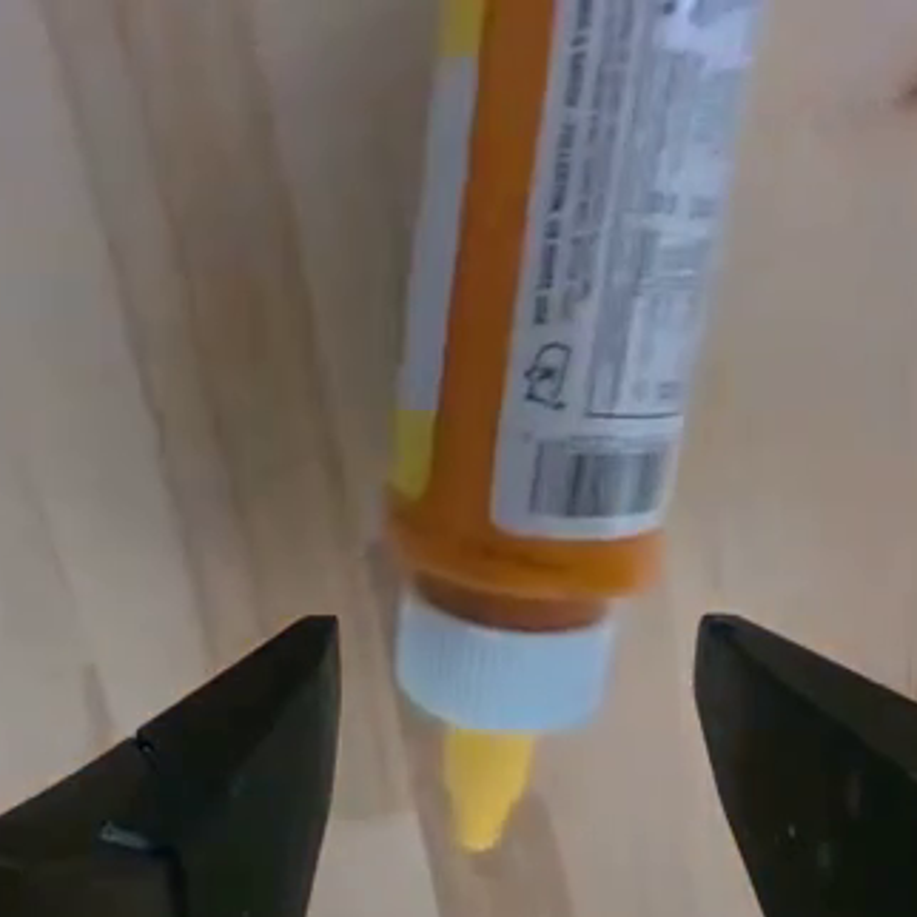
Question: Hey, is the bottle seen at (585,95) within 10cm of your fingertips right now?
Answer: yes

